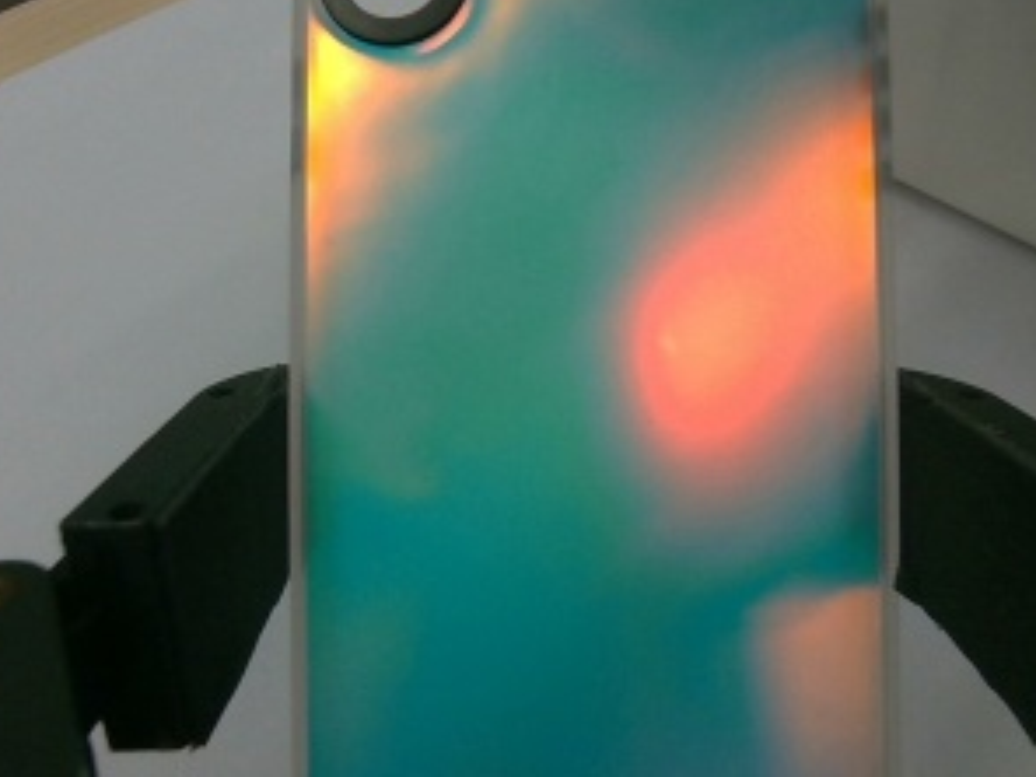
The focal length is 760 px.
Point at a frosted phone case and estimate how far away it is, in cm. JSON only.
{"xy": [589, 365], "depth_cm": 7.9}
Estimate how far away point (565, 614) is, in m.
0.081
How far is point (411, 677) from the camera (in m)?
0.081
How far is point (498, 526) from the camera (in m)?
0.080
